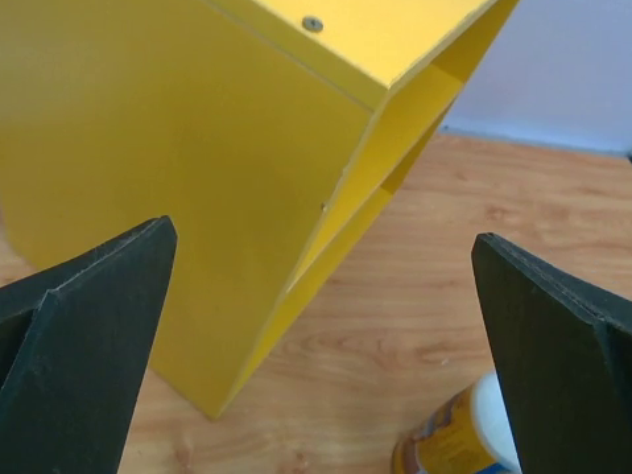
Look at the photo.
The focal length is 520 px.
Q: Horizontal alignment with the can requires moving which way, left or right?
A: Right.
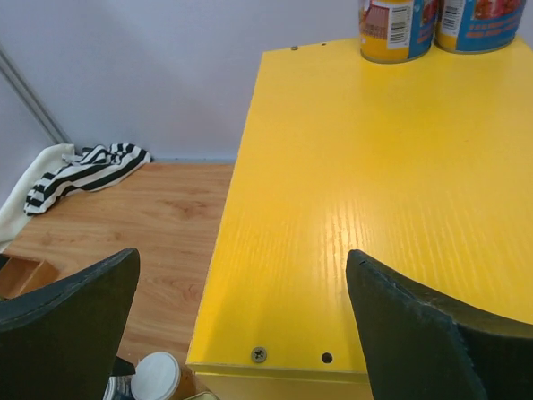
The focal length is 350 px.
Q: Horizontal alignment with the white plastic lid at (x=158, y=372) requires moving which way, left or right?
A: Left.
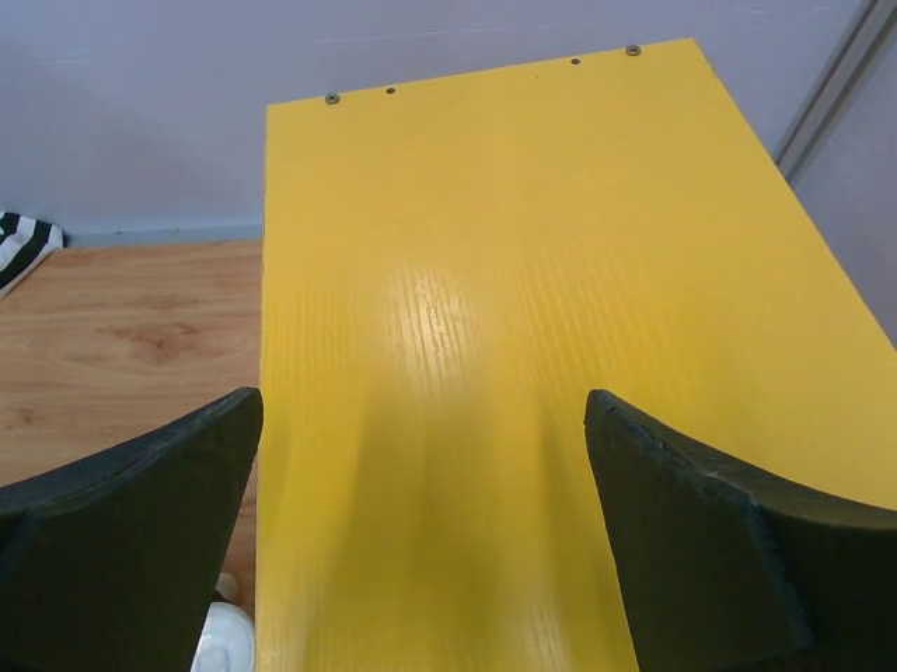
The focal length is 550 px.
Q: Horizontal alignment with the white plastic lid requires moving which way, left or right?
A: Left.
